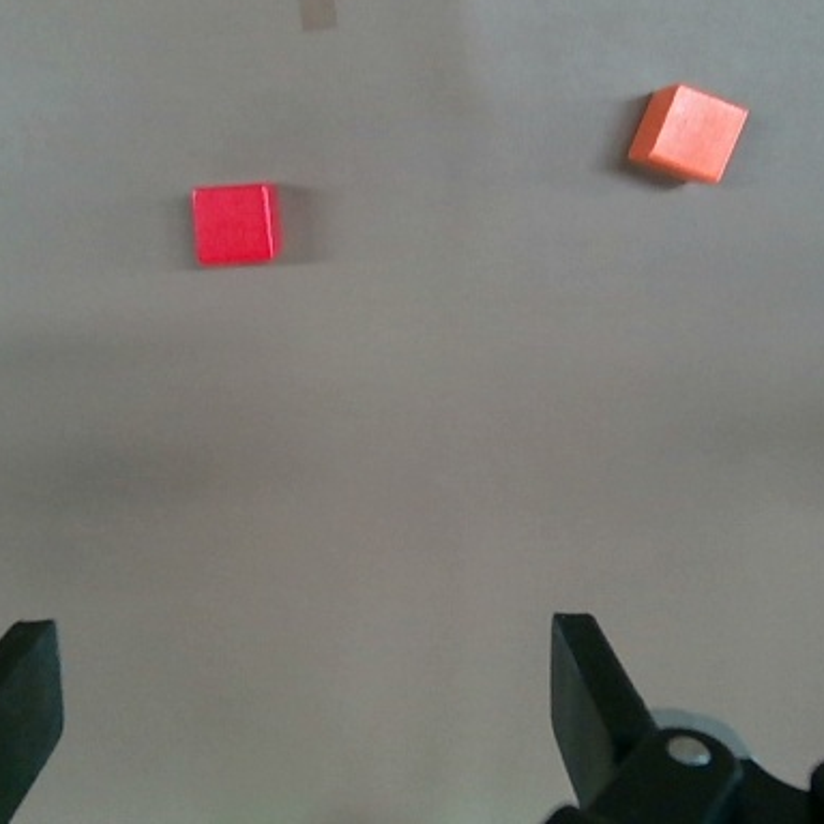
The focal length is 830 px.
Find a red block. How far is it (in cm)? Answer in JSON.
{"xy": [234, 217], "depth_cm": 53.5}
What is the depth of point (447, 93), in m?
0.566
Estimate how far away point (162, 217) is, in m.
0.581
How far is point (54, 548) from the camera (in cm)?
62.4
